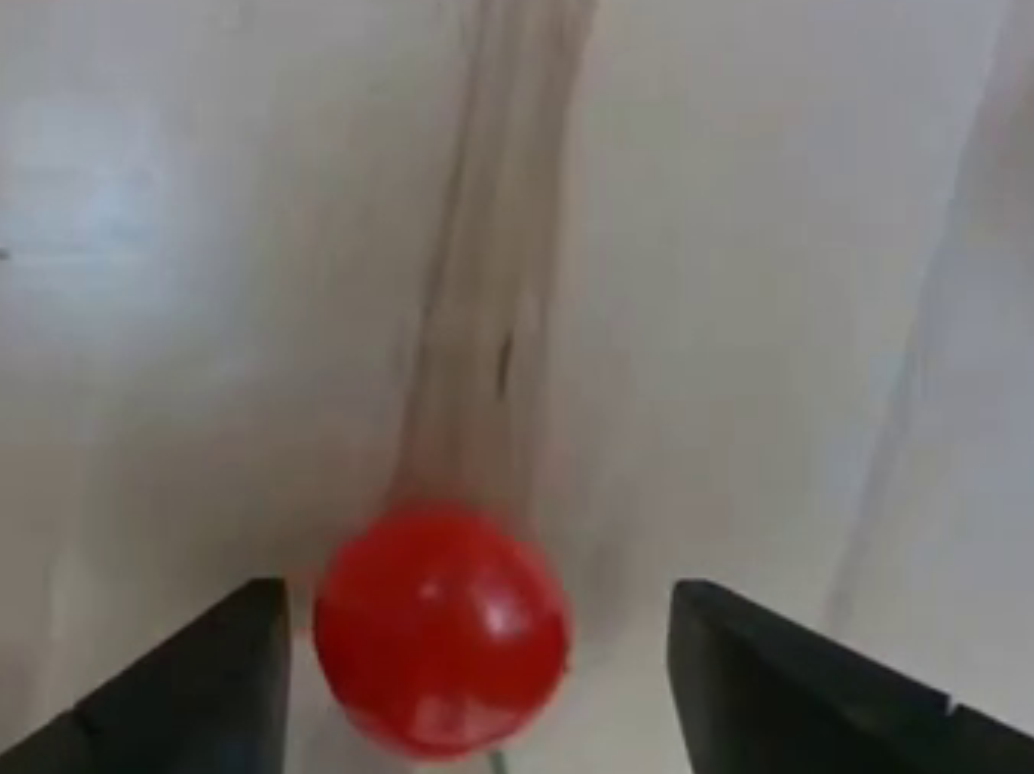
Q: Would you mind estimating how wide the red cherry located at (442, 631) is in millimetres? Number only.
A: 25
